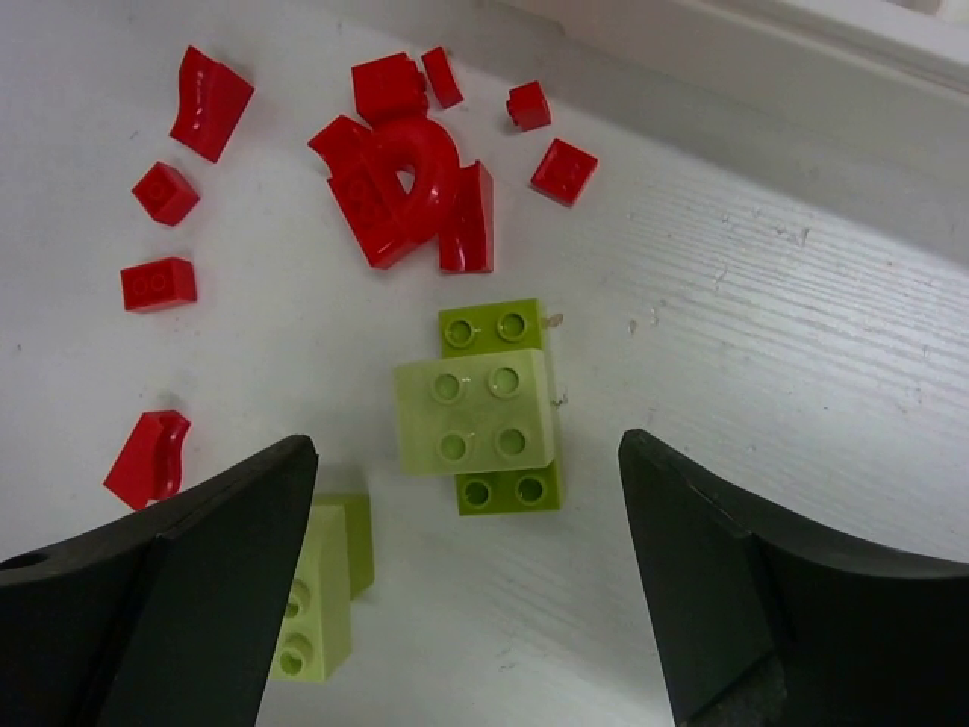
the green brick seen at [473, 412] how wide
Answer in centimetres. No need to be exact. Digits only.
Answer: 4
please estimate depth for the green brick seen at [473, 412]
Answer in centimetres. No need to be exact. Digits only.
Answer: 16
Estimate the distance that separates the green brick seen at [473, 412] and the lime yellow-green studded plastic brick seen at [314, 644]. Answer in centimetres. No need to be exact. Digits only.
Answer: 8
